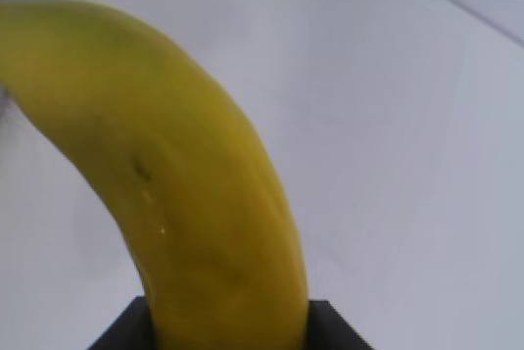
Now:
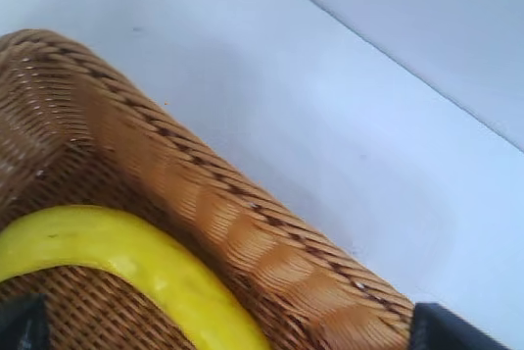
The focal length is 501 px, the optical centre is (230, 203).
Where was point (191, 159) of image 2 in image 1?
out of view
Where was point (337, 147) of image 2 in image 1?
out of view
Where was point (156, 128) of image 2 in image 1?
out of view
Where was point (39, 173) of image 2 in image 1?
out of view
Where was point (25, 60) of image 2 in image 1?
out of view
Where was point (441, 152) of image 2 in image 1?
out of view
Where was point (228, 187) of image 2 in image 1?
out of view
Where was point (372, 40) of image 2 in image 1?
out of view
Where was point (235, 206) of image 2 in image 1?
out of view
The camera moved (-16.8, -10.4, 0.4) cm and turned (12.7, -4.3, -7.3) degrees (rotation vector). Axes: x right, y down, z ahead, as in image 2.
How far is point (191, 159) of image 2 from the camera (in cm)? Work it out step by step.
Match in image 1: out of view, so can't triangulate
Depth ~ 26.0 cm
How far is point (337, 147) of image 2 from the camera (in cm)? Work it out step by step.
Match in image 1: out of view, so can't triangulate
Depth ~ 34.8 cm
